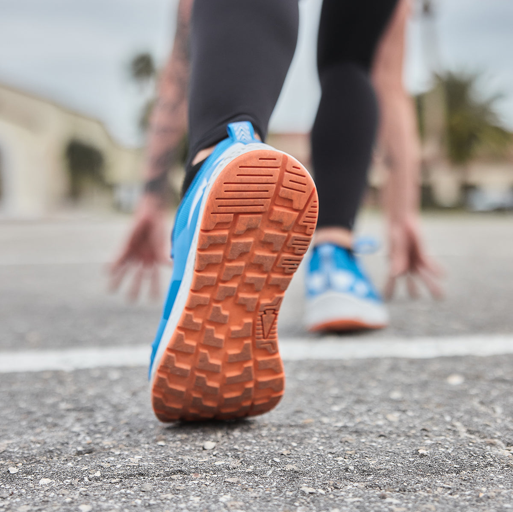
Which is farther away in this picture, pixel (361, 120) or the running shoe located at (231, 282)?
=> Pixel (361, 120)
Quick one: depth of pixel (229, 29)?
=> ~874mm
the depth at pixel (195, 117)?
=> ~873mm
How far does the camera sit from pixel (269, 235)?
=> ~812mm
